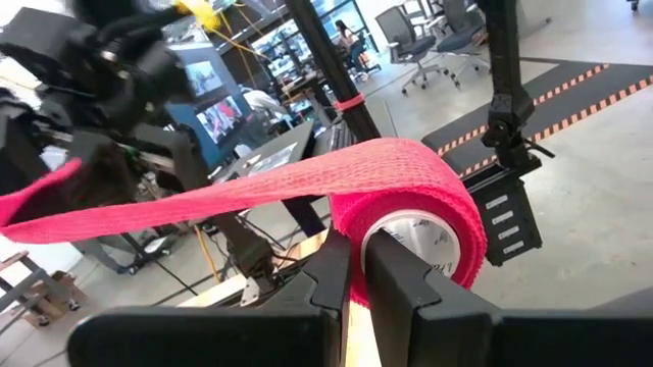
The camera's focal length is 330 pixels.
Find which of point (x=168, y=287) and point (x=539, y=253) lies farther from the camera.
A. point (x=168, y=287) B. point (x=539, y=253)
A

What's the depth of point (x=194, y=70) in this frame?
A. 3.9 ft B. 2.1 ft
A

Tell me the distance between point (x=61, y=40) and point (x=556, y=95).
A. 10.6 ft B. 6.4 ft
A

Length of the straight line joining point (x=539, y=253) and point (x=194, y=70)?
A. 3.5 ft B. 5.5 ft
B

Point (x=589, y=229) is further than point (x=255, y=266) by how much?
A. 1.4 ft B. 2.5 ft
B

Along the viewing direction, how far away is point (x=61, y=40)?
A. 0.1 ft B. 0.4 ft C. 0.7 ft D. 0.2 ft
C

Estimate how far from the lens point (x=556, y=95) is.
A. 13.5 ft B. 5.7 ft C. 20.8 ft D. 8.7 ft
D

